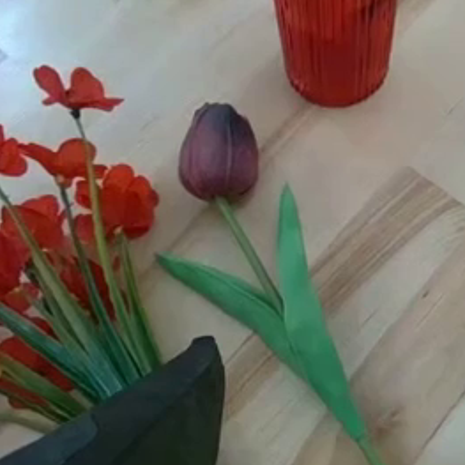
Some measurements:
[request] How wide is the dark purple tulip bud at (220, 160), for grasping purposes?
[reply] Probably around 33 millimeters.
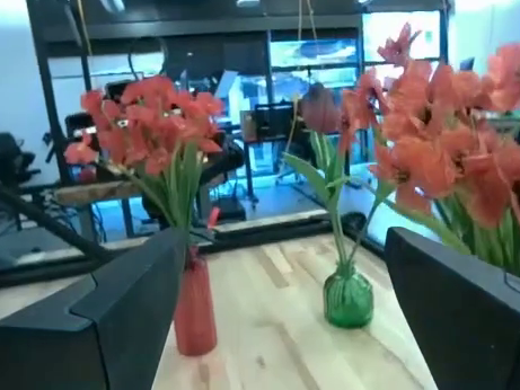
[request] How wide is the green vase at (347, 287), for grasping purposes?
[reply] Probably around 62 millimeters.
